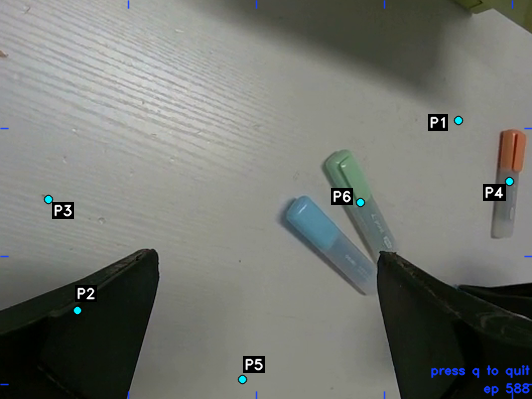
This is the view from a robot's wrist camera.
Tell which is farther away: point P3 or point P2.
Point P3
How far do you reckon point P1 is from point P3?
364 mm
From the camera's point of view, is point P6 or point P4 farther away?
Point P4
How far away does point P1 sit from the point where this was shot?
389 mm
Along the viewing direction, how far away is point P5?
299 mm
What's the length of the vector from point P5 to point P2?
236 mm
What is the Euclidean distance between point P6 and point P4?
213 mm
